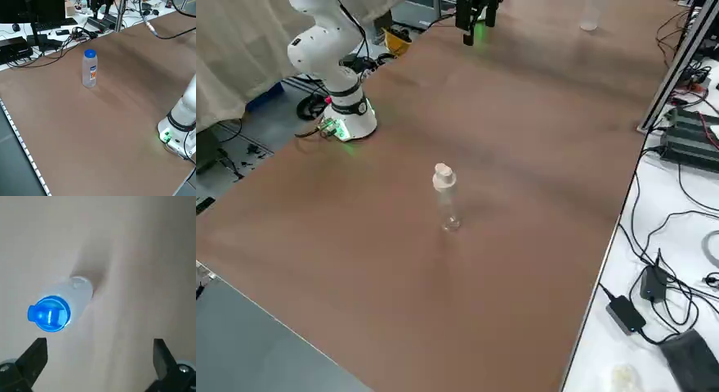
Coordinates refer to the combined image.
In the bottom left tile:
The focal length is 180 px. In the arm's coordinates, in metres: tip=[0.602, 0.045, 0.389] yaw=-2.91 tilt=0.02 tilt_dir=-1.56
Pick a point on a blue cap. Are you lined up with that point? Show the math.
Blue cap: pixel (48, 313)
Going straight down, the gripper lands at: (109, 285)
Error right in the image: about -0.096 m
Error up in the image: about -0.013 m
Image right, in the arm's axes = (cos(yaw), sin(yaw)) = (cos(-2.91), sin(-2.91)) = (-0.973, -0.230)
Image up, in the arm's axes = (-sin(yaw), cos(yaw)) = (0.230, -0.973)
Move = error right * image right + error up * image up = -0.096 * (-0.973, -0.230) + (-0.013) * (0.230, -0.973) = (0.090, 0.035) m
Target = tip + move = (0.602, 0.045) + (0.090, 0.035) = (0.692, 0.080) m
Length of the move = sqrt(0.090^2 + 0.035^2) = 0.097 m
Lined up (within 0.02 m)? 0.097 >= 0.02, so no
